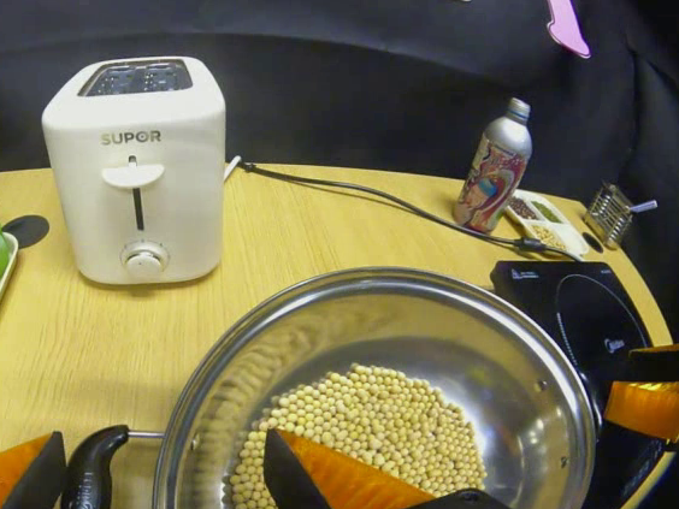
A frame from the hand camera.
1. If I'm looking through this camera, how far away is the wooden table @ column 80, row 347? Tell me briefly.
Depth: 21.0 centimetres.
2. If I'm looking through this camera, how far away is the spot at pixel column 17, row 90? Tell me briefly.
Depth: 33.6 centimetres.
3. If I'm looking through this camera, how far away is the spot at pixel column 311, row 368? Tell me briefly.
Depth: 24.2 centimetres.
4. If I'm looking through this camera, how far away is the white toaster @ column 135, row 169? Tell me briefly.
Depth: 19.7 centimetres.
5. If I'm looking through this camera, how far away is the spot at pixel column 45, row 397? Tell me briefly.
Depth: 17.1 centimetres.
6. If I'm looking through this camera, how far away is the spot at pixel column 407, row 338? Tell me briefly.
Depth: 26.6 centimetres.
7. how far is the wooden table @ column 80, row 347 from the white toaster @ column 135, row 169 in real life
Tell me briefly.
Somewhere around 14.5 centimetres.
8. Could you tell me how far apart the spot at pixel column 224, row 51 and the spot at pixel column 311, row 368 really are? Tell me briefly.
46.4 centimetres or so.
